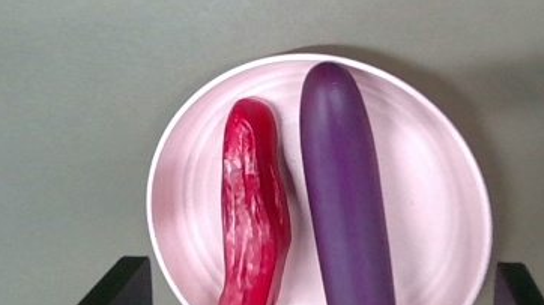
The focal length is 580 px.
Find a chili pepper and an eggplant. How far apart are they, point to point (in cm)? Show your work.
Chili pepper: at (253, 221), depth ≈ 31.6 cm
Eggplant: at (353, 251), depth ≈ 30.2 cm
Offset in the image plane ≈ 5.6 cm
Depth offset = 31.6 - 30.2 = 1.4 cm
Total distance = √(offset in the image plane² + depth offset²) = √(5.6² + 1.4²) = 5.8 cm
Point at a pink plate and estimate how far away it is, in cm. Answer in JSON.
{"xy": [439, 206], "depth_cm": 33.3}
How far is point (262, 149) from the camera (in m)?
0.319
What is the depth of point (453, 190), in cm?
32.6
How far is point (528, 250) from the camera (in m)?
0.339
